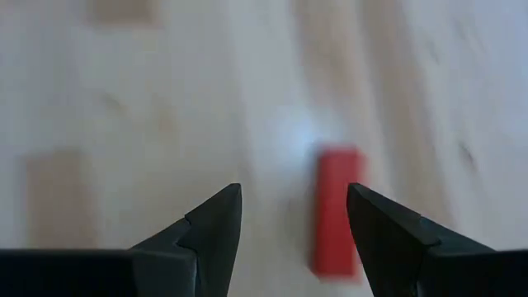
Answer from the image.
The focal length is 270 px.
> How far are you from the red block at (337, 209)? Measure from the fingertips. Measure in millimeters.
53 mm, roughly.
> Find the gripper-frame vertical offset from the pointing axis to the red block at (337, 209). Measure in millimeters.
Move 29 mm down.
